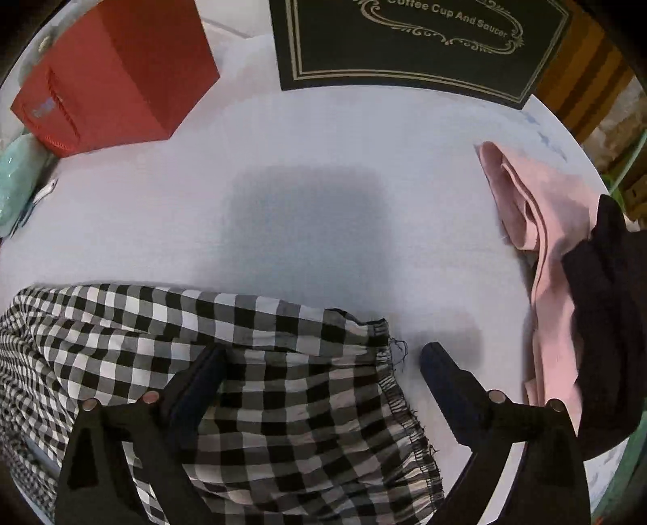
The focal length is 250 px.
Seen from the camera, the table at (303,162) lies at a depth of 13 cm.
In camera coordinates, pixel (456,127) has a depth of 15 cm.
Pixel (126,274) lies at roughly 12 cm from the camera.
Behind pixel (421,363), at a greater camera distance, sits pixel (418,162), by 3 cm.
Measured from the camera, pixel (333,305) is 11 cm away.
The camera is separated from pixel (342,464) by 9 cm.
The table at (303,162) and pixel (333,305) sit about 8 cm from each other.
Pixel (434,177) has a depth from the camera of 13 cm.
